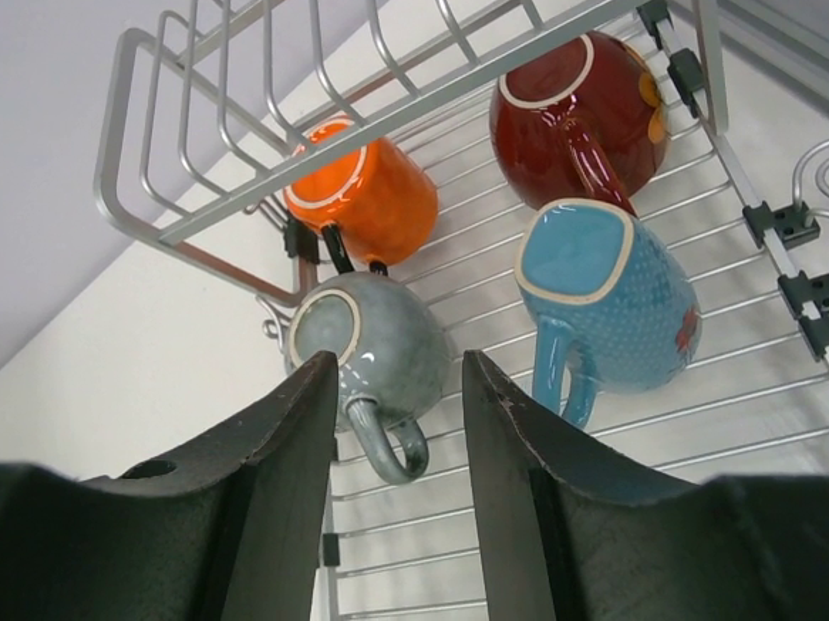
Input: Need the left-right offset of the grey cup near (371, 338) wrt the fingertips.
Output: Left: 0.018 m
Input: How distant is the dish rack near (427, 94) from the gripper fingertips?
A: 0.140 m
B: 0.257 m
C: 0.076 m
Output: A
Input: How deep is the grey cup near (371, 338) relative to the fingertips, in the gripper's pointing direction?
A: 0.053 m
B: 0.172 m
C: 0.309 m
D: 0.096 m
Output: D
